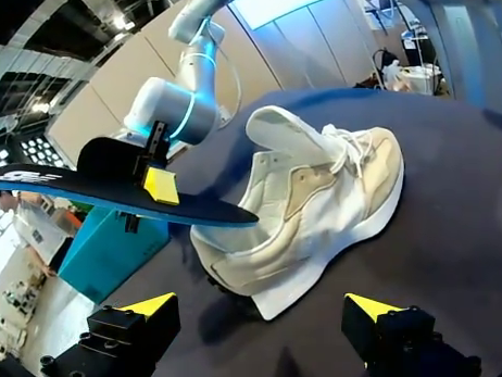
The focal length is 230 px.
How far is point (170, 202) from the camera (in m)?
0.173
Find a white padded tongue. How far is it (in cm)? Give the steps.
Position in the image: (275, 128)
Opposite edges: (250, 116), (336, 159)
Apparent size = √((336 − 250)² + (159 − 116)²) = 96 px
Real size ≈ 8.8 cm
Depth = focal length × real size ÷ apparent size = 230 × 8.8 ÷ 96 = 21.1 cm
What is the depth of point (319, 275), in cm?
23.1
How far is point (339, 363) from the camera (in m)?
0.162
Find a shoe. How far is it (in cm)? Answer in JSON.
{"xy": [323, 191], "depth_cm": 19.7}
